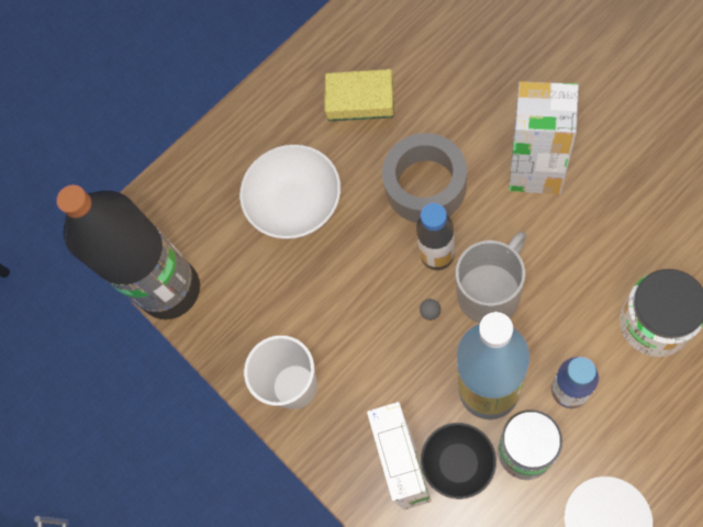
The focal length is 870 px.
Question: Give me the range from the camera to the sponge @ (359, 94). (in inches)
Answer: 47.7 in

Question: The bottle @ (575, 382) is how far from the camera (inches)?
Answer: 38.0 in

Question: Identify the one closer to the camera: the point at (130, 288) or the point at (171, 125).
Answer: The point at (130, 288)

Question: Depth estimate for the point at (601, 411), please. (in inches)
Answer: 41.8 in

